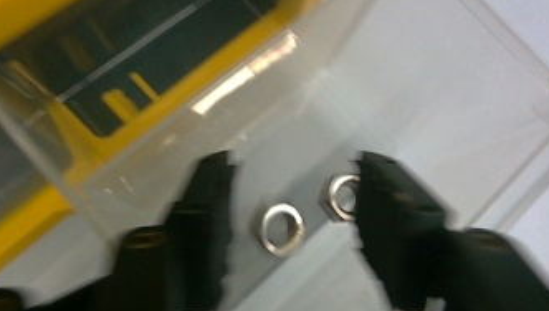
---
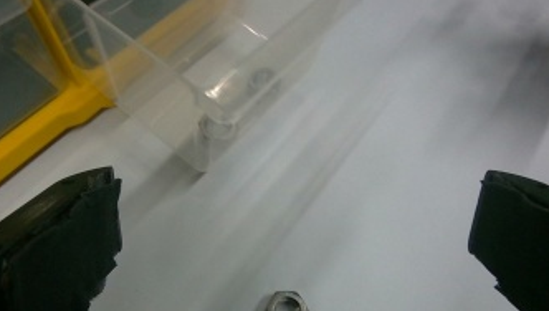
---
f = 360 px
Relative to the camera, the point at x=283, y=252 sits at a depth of 21 centimeters.
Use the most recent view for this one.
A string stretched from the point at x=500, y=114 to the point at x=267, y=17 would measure 20 centimeters.
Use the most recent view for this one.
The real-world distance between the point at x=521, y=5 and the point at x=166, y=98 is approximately 36 centimeters.
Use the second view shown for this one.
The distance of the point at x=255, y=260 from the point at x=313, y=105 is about 12 centimeters.
